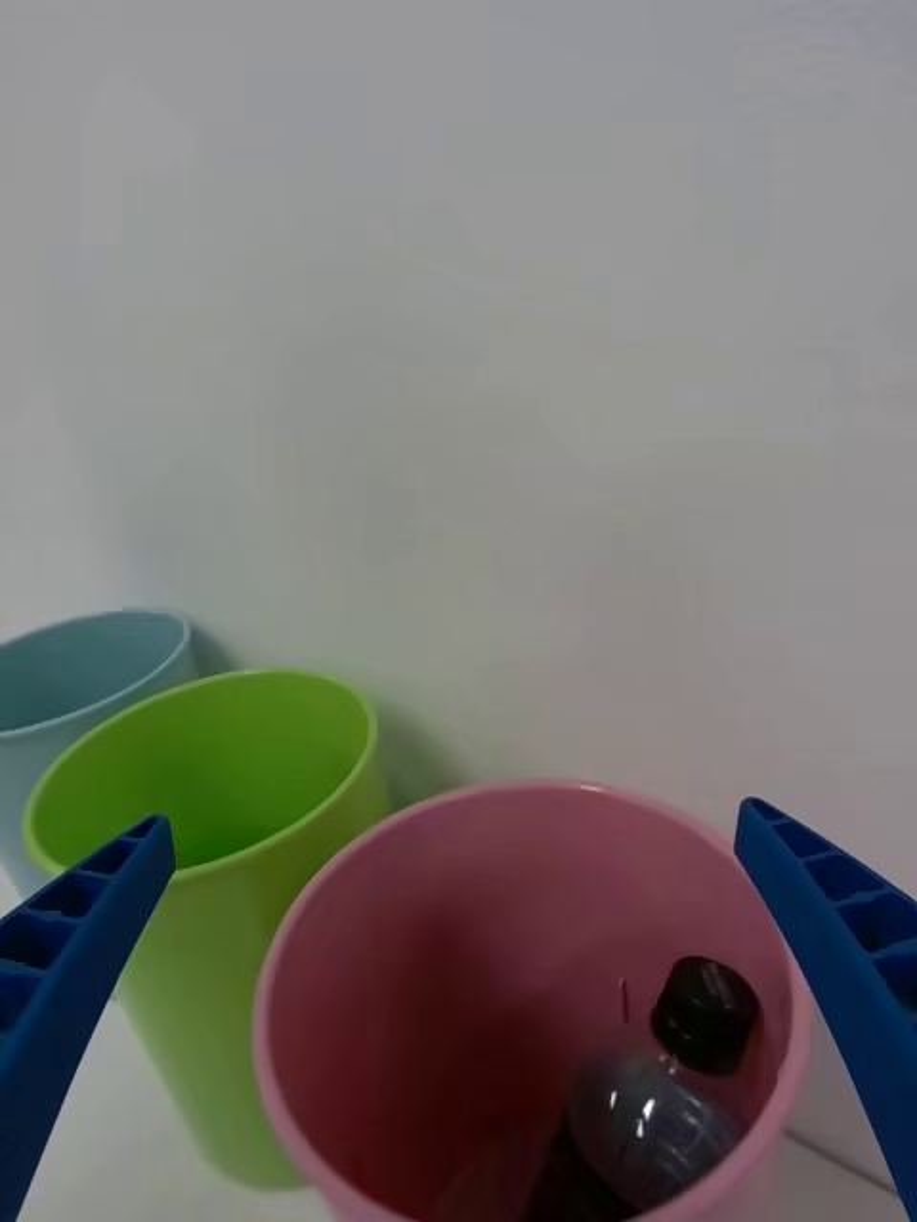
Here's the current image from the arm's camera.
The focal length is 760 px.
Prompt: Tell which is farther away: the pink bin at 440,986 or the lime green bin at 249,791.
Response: The lime green bin.

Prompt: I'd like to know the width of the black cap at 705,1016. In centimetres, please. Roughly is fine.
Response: The black cap at 705,1016: about 3 centimetres.

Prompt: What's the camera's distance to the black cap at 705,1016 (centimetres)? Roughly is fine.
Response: Its depth is about 26 centimetres.

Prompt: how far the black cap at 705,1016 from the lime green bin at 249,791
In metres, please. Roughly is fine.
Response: Just about 0.29 metres.

